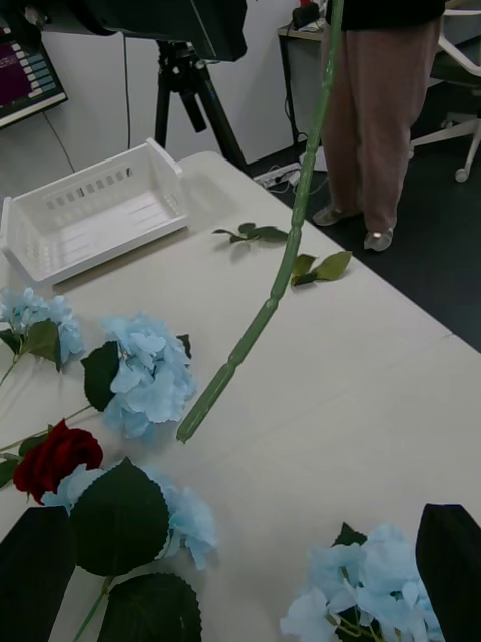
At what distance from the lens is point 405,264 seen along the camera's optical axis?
1.717m

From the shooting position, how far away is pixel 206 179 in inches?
38.73

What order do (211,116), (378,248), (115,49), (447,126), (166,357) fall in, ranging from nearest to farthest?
(166,357), (211,116), (378,248), (115,49), (447,126)

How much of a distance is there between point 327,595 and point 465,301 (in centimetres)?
149.3

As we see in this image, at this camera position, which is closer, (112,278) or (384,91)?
(112,278)

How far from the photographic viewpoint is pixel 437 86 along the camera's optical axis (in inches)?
113.73

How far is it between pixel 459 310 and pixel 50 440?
148.7 centimetres

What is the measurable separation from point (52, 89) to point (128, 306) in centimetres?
185.0

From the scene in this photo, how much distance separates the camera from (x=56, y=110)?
2120 mm

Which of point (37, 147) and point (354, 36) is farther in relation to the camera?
point (37, 147)

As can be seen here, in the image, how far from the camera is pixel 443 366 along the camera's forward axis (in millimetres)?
463

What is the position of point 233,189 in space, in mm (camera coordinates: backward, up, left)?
(-911, 308, 3)

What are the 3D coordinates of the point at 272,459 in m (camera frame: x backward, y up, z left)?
(-0.433, -0.151, -0.040)

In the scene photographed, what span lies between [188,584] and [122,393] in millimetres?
200

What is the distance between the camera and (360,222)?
6.567 feet

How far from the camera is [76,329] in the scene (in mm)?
638

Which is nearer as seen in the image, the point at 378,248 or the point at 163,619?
the point at 163,619

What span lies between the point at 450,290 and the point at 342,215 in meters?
0.690

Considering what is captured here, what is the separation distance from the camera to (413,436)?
413 mm

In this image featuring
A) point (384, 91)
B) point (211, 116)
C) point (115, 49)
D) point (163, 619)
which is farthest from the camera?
point (115, 49)

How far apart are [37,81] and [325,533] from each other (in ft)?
7.602

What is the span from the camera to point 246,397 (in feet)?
1.638

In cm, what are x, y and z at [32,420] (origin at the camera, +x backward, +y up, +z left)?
(-55.6, -14.0, 28.8)
